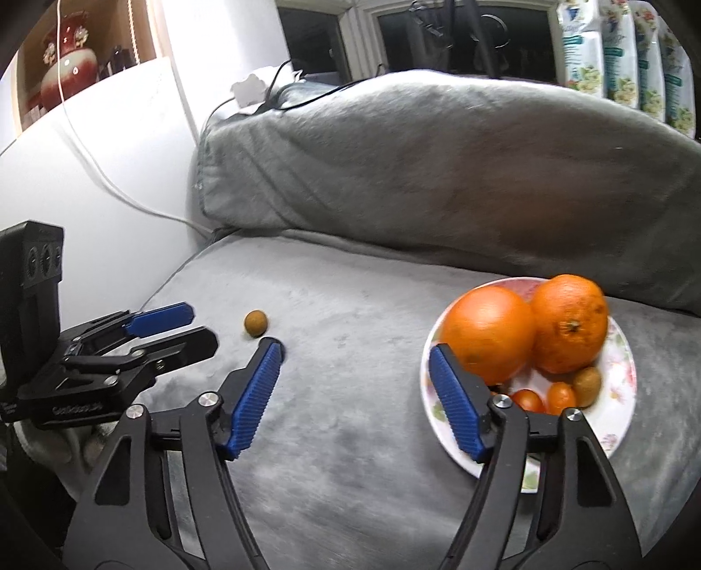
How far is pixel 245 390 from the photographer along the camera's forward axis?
80 mm

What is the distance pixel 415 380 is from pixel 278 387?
0.377 feet

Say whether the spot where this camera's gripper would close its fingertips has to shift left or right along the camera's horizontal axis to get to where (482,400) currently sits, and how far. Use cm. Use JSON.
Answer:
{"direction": "right", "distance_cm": 4.1}

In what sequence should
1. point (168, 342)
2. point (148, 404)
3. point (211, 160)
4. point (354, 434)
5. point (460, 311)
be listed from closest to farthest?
point (168, 342) < point (460, 311) < point (354, 434) < point (148, 404) < point (211, 160)

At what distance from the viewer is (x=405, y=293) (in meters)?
0.269

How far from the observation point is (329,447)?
16.6cm

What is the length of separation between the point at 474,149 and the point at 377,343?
187 millimetres

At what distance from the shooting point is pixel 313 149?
271 millimetres

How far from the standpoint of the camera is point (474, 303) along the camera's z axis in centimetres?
14.8

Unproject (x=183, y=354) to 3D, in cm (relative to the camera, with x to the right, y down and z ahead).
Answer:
(-9.0, 4.2, 11.9)

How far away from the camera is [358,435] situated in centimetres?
17.0

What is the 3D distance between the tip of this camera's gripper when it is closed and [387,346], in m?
0.104

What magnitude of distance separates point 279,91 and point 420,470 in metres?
0.418

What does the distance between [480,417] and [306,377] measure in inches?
6.89

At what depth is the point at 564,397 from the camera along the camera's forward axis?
12.6 cm

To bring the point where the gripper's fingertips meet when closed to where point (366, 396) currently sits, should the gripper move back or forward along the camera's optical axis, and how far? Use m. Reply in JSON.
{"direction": "forward", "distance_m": 0.065}

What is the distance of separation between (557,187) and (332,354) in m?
0.247

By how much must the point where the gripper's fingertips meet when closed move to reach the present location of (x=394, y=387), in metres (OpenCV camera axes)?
(0.032, 0.049, 0.066)

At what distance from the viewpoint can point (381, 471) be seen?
5.72 inches

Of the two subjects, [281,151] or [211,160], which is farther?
[211,160]

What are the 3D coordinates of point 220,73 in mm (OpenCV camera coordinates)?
(-259, -400, 372)

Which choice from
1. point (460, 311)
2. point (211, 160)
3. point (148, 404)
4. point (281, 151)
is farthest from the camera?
point (211, 160)

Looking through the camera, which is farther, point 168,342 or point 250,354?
point 250,354

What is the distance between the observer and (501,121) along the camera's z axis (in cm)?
16.4

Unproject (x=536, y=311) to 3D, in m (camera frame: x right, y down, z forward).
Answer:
(0.131, 0.024, 0.158)

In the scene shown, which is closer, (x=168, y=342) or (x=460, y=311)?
(x=168, y=342)

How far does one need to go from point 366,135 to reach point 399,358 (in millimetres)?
203
